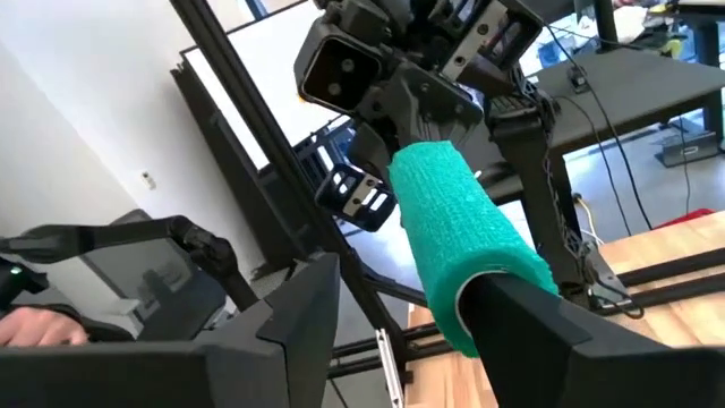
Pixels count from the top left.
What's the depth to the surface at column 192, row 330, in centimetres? 170.8 centimetres
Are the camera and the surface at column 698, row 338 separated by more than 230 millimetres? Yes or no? yes
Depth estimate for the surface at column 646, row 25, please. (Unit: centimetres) 237.7 centimetres
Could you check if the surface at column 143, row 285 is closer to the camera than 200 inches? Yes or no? yes
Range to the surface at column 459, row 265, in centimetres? 9.1 centimetres
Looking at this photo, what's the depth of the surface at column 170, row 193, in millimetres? 2731 millimetres
